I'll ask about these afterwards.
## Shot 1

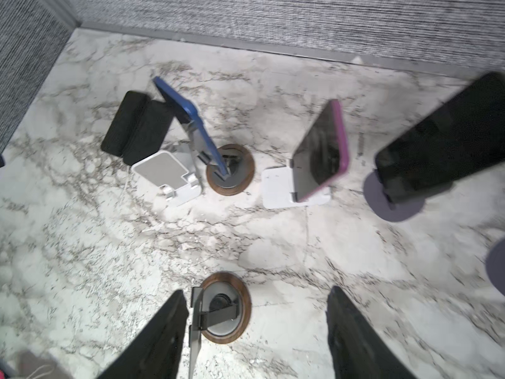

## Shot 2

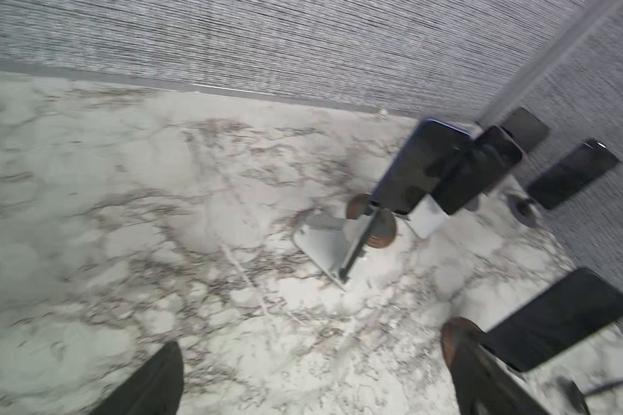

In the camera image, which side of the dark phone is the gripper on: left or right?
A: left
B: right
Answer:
A
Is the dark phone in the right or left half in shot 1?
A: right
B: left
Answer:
A
